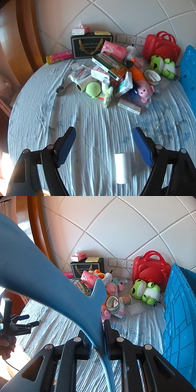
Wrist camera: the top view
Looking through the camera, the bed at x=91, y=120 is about 34.8 centimeters away.
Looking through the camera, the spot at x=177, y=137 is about 27.2 centimeters away.
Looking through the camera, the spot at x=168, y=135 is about 28.5 centimeters away.
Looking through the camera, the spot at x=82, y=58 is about 64.4 centimeters away.
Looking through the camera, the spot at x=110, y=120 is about 34.6 centimeters away.
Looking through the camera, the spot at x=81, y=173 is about 22.6 centimeters away.
